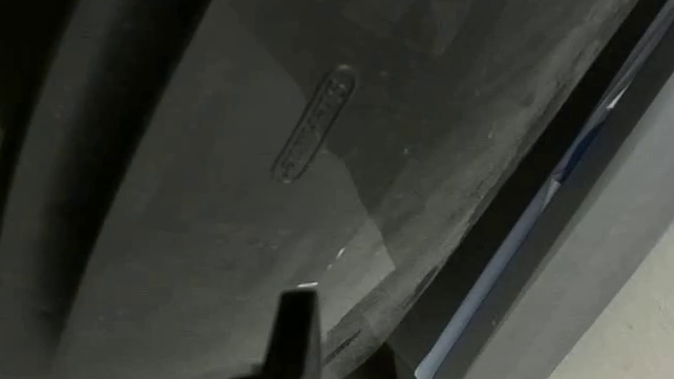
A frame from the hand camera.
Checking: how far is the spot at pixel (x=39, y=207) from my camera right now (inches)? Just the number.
8
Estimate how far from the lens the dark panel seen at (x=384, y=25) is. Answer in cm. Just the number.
23
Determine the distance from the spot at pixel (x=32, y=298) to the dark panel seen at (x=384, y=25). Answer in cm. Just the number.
13
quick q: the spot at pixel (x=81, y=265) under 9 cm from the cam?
No.
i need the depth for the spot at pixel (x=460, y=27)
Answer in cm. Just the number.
25
